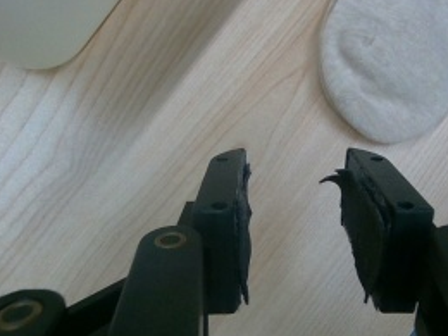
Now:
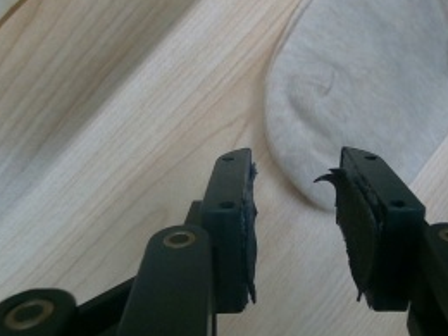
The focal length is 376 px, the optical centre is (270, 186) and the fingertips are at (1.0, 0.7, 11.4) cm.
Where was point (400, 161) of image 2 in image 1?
[435, 97]
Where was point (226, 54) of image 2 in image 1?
[285, 17]
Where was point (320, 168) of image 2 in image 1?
[368, 107]
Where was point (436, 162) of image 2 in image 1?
out of view
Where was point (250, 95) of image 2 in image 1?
[306, 50]
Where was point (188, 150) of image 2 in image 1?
[259, 97]
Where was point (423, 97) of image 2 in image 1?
out of view
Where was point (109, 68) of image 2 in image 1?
[195, 34]
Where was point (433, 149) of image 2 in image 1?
out of view
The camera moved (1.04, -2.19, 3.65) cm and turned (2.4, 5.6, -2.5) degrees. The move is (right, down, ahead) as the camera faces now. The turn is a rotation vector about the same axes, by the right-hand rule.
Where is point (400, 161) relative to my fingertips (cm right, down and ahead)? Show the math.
Match in image 1: (435, 97)
Lens distortion: small
Without the rotation = (435, 97) rotated by (-2.4, -5.6, 2.5) degrees = (395, 123)
Shift in y = 123 − 161 = -38 px
Pixels from centre = 123 − 186 = -63 px
Depth = (focal length × move down − pixels from centre × move ahead) / shift = (376 × (-2.19) − (-63) × 3.65) / (-38) = (-823.44 − (-229.95)) / (-38) = -593.49 / (-38) = 15.6 cm
Right of the camera = (x − centre x) × depth / focal length = (400 − 270) × 15.6 / 376 = 5.4 cm
Down from the camera = (y − centre y) × depth / focal length = (161 − 186) × 15.6 / 376 = -1.0 cm
Offset = (right, down, depth) − fingertips = (5.4, -1.0, 15.6) − (1.0, 0.7, 11.4) = (4.4, -1.7, 4.2) cm
Between the fingers? no
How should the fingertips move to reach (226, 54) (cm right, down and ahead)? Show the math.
Match in image 1: (285, 17)
Lens distortion: small
Without the rotation = (285, 17) rotated by (-2.4, -5.6, 2.5) degrees = (255, 36)
Shift in x = 255 − 226 = 29 px
Pixels from centre = 255 − 270 = -15 px
Depth = (focal length × move right − pixels from centre × move ahead) / shift = (376 × 1.04 − (-15) × 3.65) / 29 = (391.04 − (-54.75)) / 29 = 445.79 / 29 = 15.4 cm
Right of the camera = (x − centre x) × depth / focal length = (226 − 270) × 15.4 / 376 = -1.8 cm
Down from the camera = (y − centre y) × depth / focal length = (54 − 186) × 15.4 / 376 = -5.4 cm
Offset = (right, down, depth) − fingertips = (-1.8, -5.4, 15.4) − (1.0, 0.7, 11.4) = (-2.8, -6.1, 4.0) cm
Between the fingers? no
